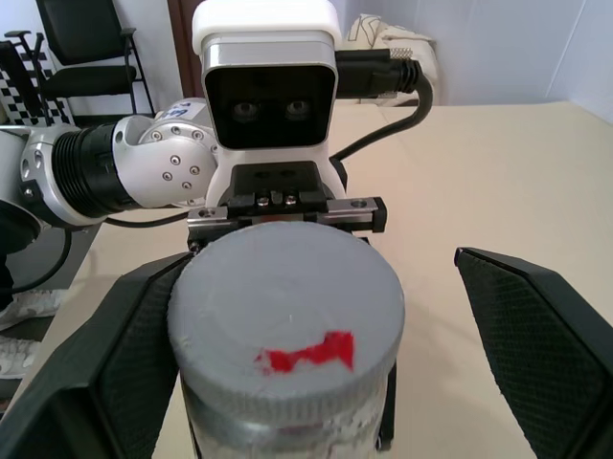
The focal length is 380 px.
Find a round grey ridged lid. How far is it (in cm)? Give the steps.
Pixel: (271, 287)
Edge pixels: (169, 323), (403, 323)
Apparent size = 403 − 169 = 234 px
Physical size ≈ 4.5 cm
Distance = focal length × physical size ÷ apparent size = 380 × 4.5 ÷ 234 = 7.3 cm
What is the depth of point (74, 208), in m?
0.234
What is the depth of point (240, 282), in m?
0.080
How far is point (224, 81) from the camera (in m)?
0.112
